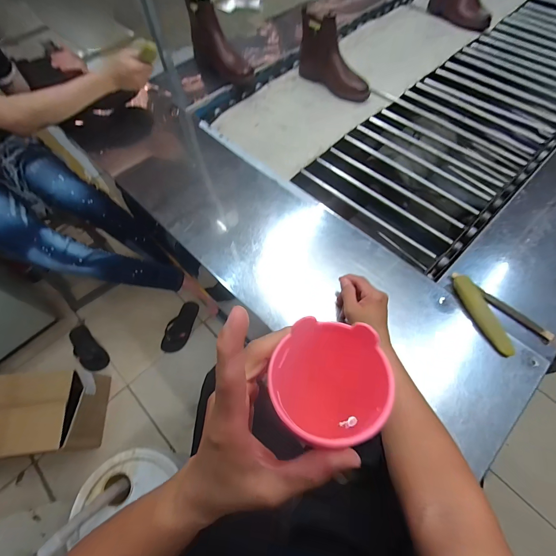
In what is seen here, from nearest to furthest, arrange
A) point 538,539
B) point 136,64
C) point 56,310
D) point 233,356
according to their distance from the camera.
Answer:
point 233,356, point 136,64, point 538,539, point 56,310

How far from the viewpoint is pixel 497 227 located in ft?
2.095

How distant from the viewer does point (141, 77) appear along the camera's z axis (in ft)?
2.609

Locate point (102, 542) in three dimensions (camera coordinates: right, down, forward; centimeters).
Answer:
(-16.0, 24.2, 26.5)

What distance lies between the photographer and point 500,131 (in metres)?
0.851

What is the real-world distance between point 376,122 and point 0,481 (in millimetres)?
1848

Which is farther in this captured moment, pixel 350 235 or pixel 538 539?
pixel 538 539

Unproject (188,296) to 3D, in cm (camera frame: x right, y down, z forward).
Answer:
(-41.5, 8.8, 138.7)

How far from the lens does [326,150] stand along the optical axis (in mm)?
845

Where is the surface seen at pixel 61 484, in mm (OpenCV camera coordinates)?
(-775, 741, 1049)

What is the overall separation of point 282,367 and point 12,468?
156.0 centimetres

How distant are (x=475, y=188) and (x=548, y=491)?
109.0 centimetres

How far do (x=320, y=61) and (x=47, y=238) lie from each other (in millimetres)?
962

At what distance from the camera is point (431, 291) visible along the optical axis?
578 mm

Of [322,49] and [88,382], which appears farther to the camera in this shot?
[88,382]

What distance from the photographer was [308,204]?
70.3cm

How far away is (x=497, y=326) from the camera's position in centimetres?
51.5

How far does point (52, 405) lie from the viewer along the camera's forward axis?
0.990m

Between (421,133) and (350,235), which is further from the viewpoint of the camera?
(421,133)

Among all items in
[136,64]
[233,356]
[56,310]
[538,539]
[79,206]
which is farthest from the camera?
[56,310]

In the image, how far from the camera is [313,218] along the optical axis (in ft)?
2.243

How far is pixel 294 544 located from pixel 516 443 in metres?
1.129

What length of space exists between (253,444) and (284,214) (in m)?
0.558
